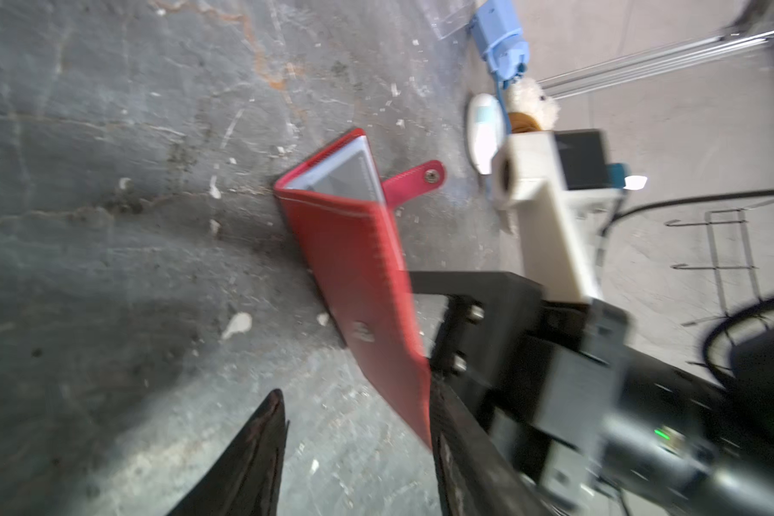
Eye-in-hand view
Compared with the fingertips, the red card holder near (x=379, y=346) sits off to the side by 0.4 inches right.
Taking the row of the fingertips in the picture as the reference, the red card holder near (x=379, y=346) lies above it.
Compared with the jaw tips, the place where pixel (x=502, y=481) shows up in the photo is lower.
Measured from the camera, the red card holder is 4.8 inches away.
